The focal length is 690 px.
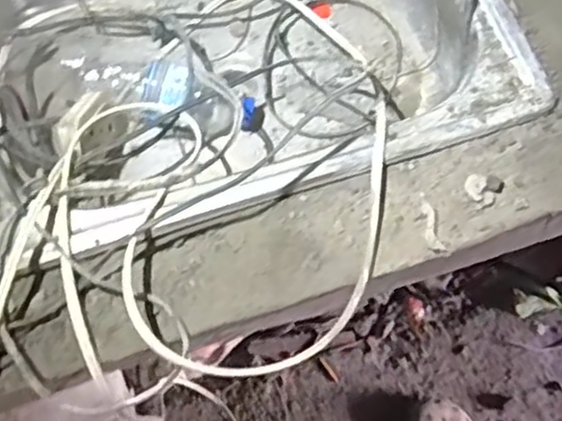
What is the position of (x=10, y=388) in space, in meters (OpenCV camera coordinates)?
(-0.204, 0.133, 0.541)

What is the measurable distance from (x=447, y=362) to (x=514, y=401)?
0.488ft

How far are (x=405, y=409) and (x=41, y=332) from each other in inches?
39.44

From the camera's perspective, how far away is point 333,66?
770 millimetres

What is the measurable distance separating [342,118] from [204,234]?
0.251 meters

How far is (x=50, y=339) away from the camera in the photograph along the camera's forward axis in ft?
1.793

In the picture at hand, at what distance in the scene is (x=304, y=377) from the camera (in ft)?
4.664

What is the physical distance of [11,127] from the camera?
2.016 ft

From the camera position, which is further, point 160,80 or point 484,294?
point 484,294

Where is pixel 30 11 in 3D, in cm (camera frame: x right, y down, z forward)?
(-26.5, -21.1, 71.9)

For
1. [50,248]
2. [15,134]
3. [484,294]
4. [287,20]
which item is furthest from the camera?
[484,294]

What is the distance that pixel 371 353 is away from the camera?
1.457 metres

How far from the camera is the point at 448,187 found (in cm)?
58.9

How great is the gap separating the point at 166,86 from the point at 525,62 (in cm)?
35.3

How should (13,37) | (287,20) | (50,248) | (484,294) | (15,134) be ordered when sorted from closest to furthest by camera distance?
(50,248) < (15,134) < (13,37) < (287,20) < (484,294)

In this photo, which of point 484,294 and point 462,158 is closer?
point 462,158

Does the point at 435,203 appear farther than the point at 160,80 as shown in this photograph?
No

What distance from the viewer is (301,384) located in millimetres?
1418

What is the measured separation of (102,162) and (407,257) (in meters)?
0.303

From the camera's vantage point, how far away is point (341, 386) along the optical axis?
1.412 metres

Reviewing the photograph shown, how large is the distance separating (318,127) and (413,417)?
828 mm

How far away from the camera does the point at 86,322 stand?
545 mm

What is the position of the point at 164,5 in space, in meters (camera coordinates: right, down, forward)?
(-0.139, -0.245, 0.808)
